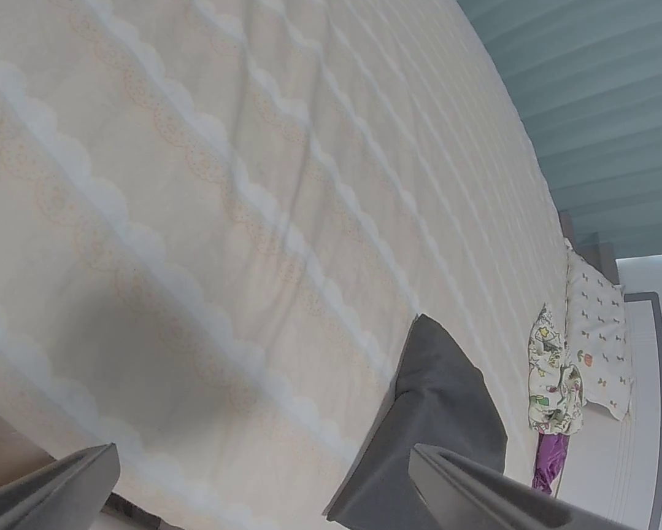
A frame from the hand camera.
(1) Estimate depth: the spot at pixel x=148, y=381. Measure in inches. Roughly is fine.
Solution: 5in
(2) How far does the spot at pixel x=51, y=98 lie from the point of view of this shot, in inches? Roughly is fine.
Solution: 4in
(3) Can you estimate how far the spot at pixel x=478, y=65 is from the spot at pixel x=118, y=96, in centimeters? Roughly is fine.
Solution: 97cm
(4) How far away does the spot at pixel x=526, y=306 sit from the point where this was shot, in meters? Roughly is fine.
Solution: 0.64m
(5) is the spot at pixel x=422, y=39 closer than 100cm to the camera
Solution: yes
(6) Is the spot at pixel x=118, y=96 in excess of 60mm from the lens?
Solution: yes
